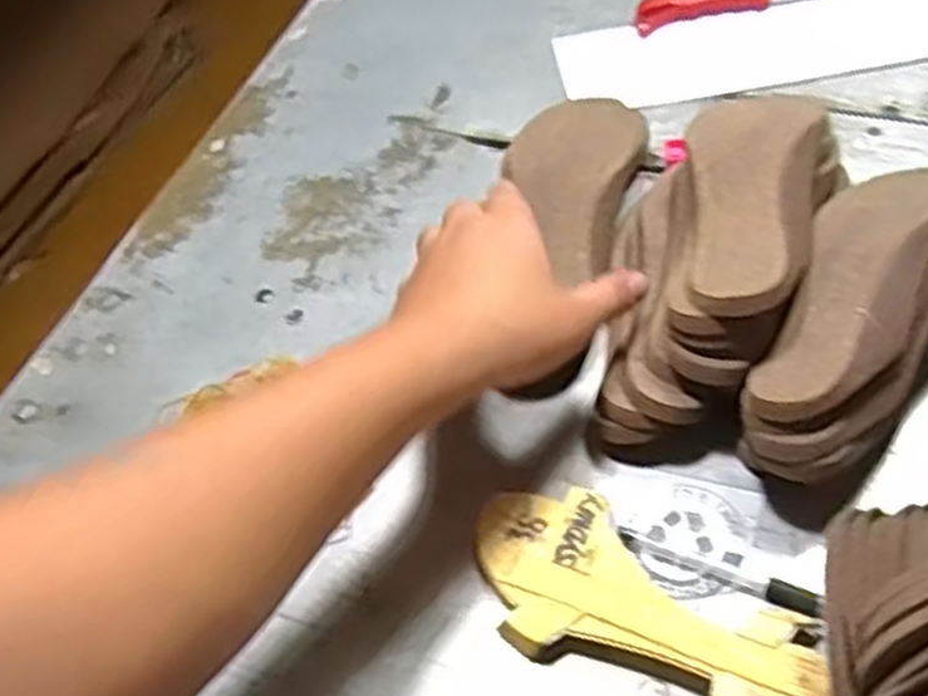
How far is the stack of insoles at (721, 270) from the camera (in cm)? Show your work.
Edges: (782, 94), (625, 447)
Physical size ≈ 23.7 cm
Size in the image = √((782 - 625)² + (447 - 94)²) = 386 px
Focal length ≈ 990 px
Distance = focal length × physical size / size in the image = 990 × 23.7 / 386 = 60.8 cm
